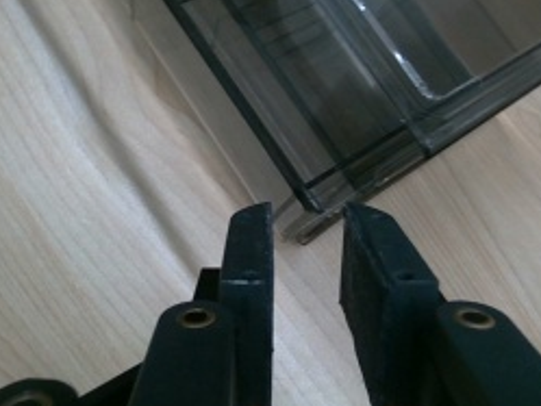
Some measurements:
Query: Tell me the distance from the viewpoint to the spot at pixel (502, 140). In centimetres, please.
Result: 24.7 centimetres.
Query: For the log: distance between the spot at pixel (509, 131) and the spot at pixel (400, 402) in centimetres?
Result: 21.4 centimetres.
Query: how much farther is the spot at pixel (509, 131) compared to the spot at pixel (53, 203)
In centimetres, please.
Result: 6.1 centimetres.
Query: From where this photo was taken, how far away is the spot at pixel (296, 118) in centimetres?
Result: 15.5 centimetres.
